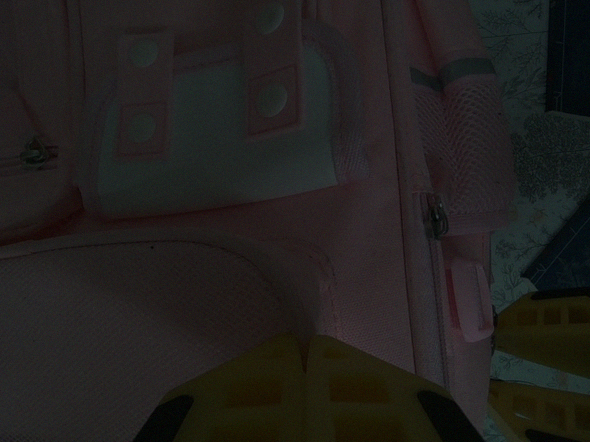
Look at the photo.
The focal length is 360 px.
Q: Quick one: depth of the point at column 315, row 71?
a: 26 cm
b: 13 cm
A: b
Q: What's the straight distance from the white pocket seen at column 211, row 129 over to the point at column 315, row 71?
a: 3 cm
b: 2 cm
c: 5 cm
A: c
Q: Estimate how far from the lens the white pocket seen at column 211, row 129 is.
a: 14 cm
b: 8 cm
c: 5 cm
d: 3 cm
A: a
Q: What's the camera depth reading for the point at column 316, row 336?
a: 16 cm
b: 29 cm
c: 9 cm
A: c
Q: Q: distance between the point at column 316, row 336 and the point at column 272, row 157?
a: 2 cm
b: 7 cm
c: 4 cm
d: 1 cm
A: b
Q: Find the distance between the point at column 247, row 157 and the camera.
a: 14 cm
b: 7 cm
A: a
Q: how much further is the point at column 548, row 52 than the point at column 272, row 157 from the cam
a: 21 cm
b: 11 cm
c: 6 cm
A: a
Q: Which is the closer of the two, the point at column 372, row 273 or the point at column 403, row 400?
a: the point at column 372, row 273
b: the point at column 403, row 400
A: b
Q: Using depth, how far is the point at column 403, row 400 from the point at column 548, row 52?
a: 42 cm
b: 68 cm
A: a
